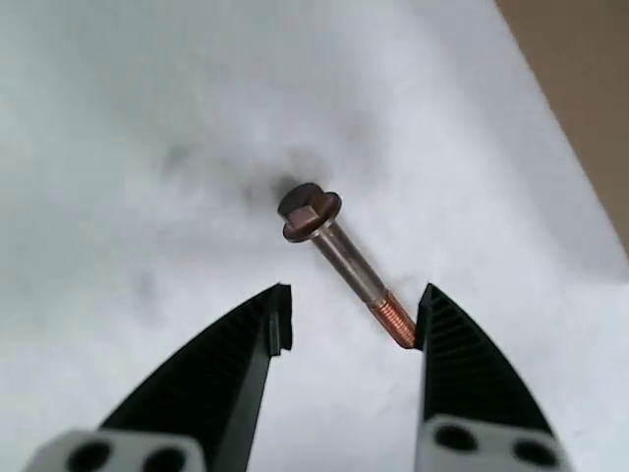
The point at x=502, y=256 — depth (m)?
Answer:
0.17 m
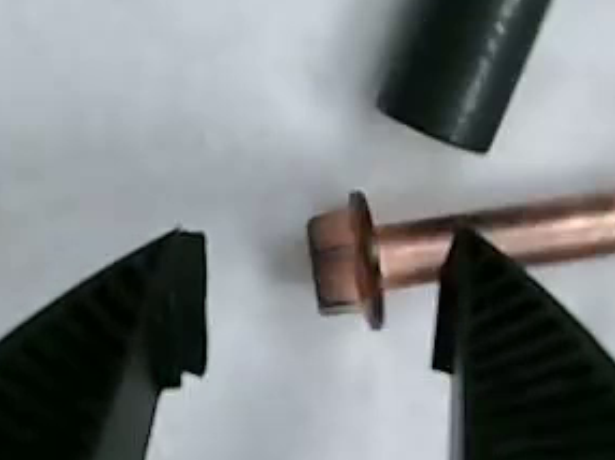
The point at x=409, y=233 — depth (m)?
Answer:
0.15 m
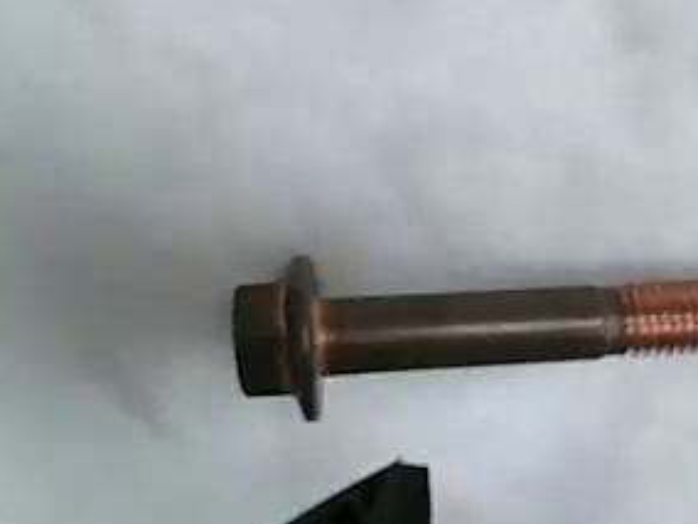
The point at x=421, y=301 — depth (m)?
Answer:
0.15 m
